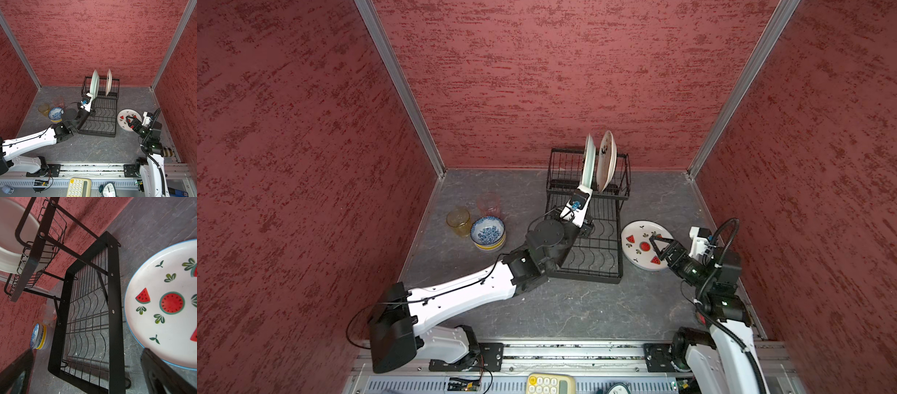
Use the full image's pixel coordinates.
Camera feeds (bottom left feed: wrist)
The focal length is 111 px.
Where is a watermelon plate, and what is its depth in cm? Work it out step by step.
Location: (185, 299)
Opposite edges: (184, 241), (184, 368)
Span in pixels = 368 − 241 = 127 px
True span ≈ 20.3 cm
Distance = focal length × true span / span in pixels = 111 × 20.3 / 127 = 17.7 cm
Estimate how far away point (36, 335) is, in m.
0.55
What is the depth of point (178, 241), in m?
0.24
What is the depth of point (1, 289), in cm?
82.4
